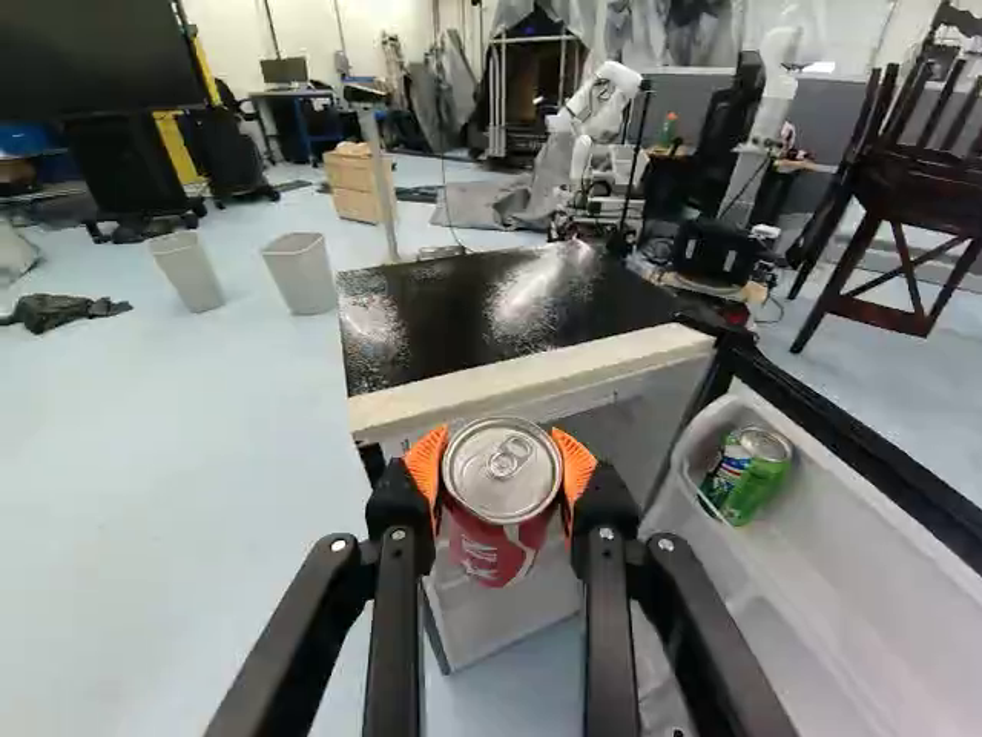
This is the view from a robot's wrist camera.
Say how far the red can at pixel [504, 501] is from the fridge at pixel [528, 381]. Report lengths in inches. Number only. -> 9.3
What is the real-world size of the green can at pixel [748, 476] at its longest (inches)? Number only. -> 4.8
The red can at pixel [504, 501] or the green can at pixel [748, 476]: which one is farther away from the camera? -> green can
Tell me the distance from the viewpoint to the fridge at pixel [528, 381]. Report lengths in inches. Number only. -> 15.3
